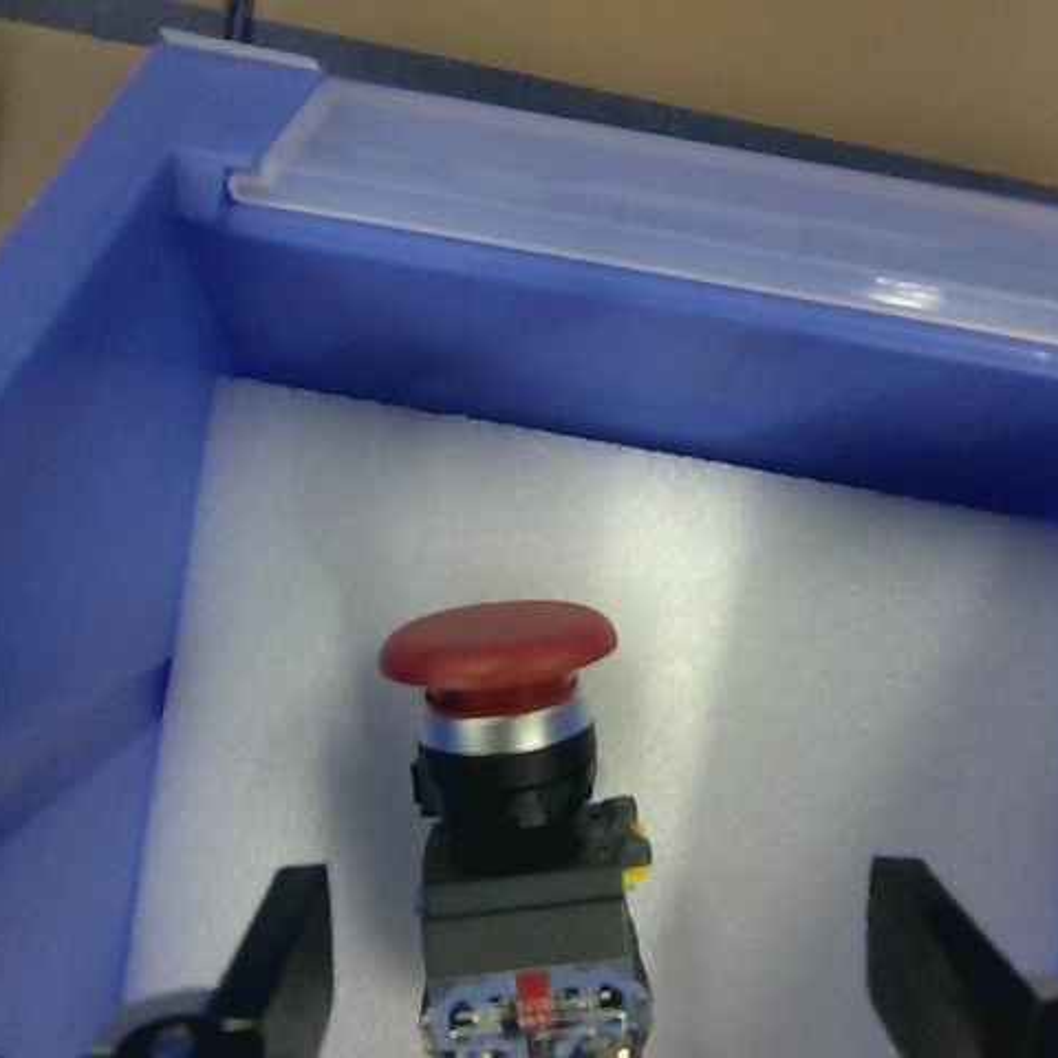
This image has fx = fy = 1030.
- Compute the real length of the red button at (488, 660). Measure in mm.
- 37mm.
